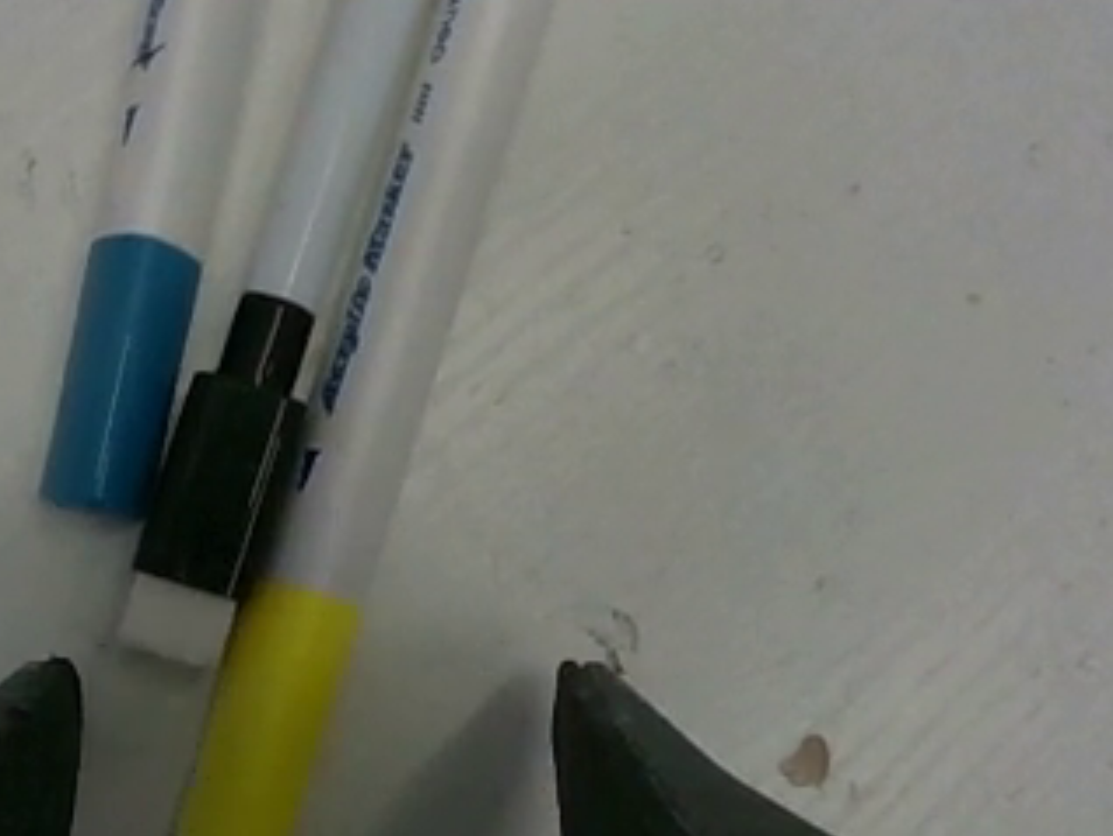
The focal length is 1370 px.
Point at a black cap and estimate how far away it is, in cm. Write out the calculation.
Pixel: (239, 431)
Endpoints: (191, 585), (285, 303)
Span in pixels = sqrt((285 - 191)**2 + (585 - 303)**2) = 297 px
Physical span ~ 3.3 cm
Depth = focal length * physical span / span in pixels = 1370 * 3.3 / 297 = 15.2 cm
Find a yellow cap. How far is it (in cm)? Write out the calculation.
Pixel: (278, 669)
Endpoints: (211, 710), (315, 742)
Span in pixels = sqrt((315 - 211)**2 + (742 - 710)**2) = 109 px
Physical span ~ 1.2 cm
Depth = focal length * physical span / span in pixels = 1370 * 1.2 / 109 = 15.1 cm
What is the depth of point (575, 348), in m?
0.165
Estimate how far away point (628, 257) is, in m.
0.167
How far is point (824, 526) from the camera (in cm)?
16.7
